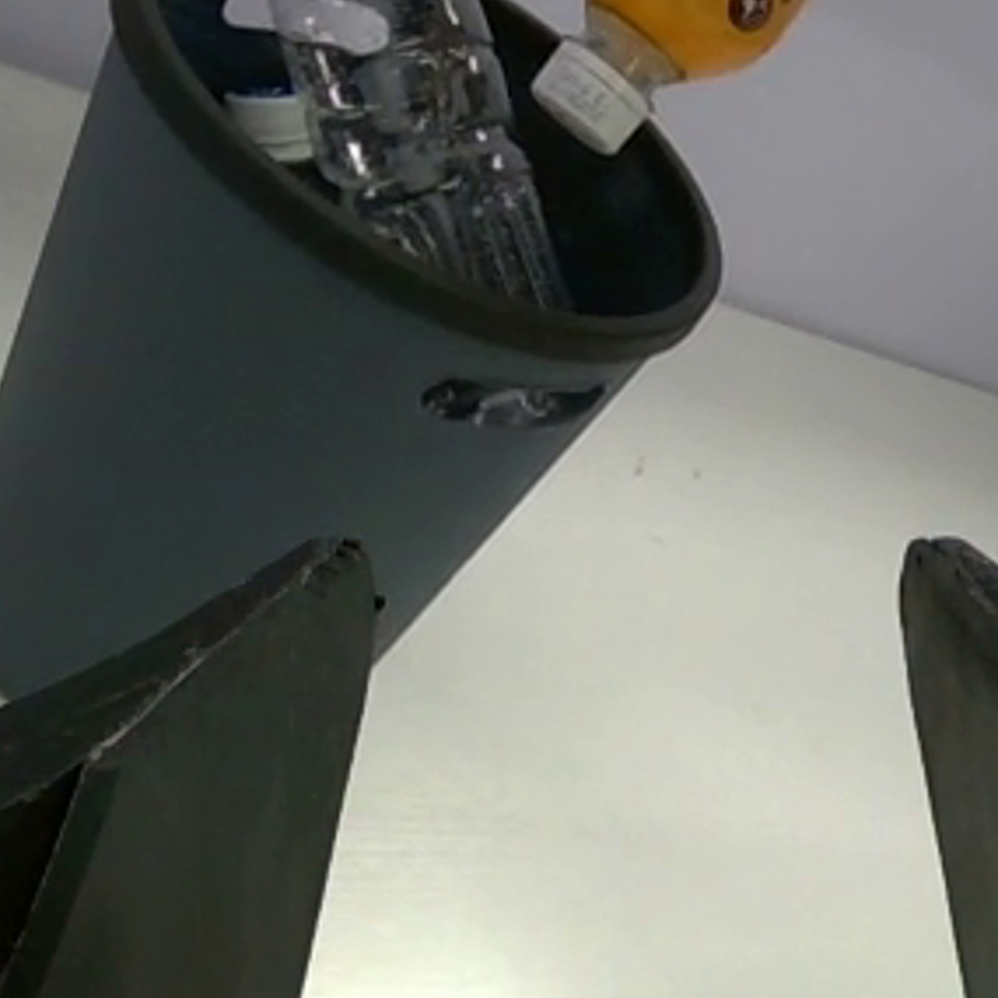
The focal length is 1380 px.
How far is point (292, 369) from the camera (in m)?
0.339
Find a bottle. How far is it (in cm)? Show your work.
Pixel: (376, 5)
Endpoints: (297, 91), (488, 34)
Size in pixels = √((488 − 297)² + (91 − 34)²) = 199 px
True size ≈ 6.1 cm
Depth = focal length × true size ÷ size in pixels = 1380 × 6.1 ÷ 199 = 42.3 cm
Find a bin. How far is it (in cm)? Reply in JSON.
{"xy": [243, 383], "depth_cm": 34.3}
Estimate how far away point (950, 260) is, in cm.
100.5
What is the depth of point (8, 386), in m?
0.419
